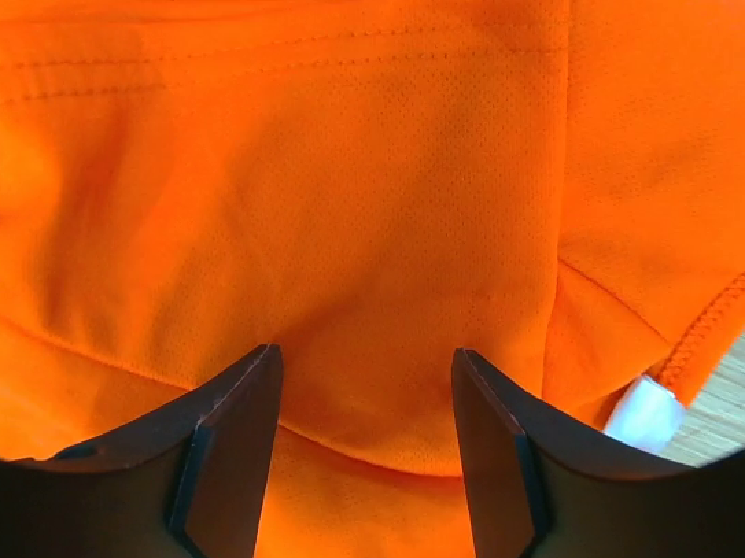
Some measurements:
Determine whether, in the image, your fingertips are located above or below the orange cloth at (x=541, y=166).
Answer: below
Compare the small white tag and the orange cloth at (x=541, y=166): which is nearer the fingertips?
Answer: the orange cloth
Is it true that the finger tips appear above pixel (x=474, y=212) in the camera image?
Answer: no
